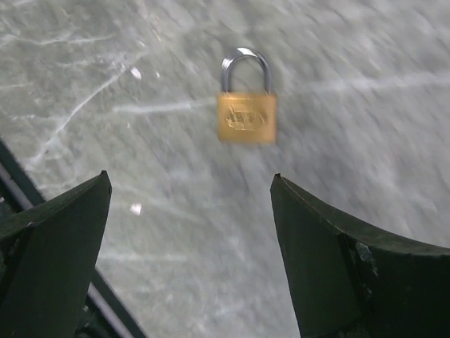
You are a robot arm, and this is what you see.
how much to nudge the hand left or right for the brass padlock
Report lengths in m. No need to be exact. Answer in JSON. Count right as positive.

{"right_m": 0.03}

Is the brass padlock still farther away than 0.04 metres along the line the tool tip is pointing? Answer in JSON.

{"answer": true}

